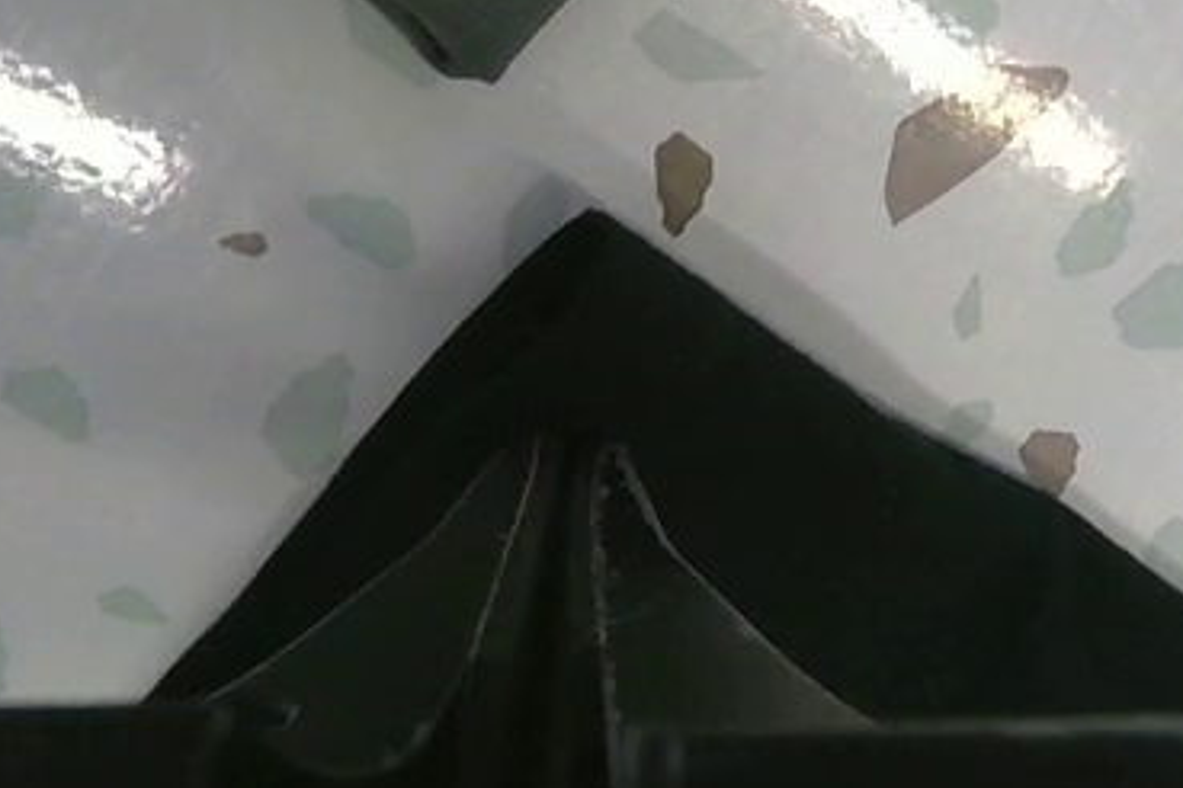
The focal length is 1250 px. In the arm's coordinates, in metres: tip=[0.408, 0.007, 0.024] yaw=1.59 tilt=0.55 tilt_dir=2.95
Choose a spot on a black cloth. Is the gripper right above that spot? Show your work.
Black cloth: pixel (931, 587)
Going straight down, the gripper lands at: (558, 415)
Error right in the image ≈ 0.051 m
Error up in the image ≈ -0.025 m
Image right, in the arm's axes = (cos(yaw), sin(yaw)) = (cos(1.59), sin(1.59)) = (-0.019, 1.000)
Image up, in the arm's axes = (-sin(yaw), cos(yaw)) = (-1.000, -0.019)
Move = error right × image right + error up × image up = 0.051 × (-0.019, 1.000) + (-0.025) × (-1.000, -0.019) = (0.024, 0.051) m
New position = tip + move = (0.408, 0.007) + (0.024, 0.051) = (0.432, 0.058) m
Distance to move = √(0.024² + 0.051²) = 0.056 m
Lined up (within 0.02 m)? 0.056 ≥ 0.02, so no
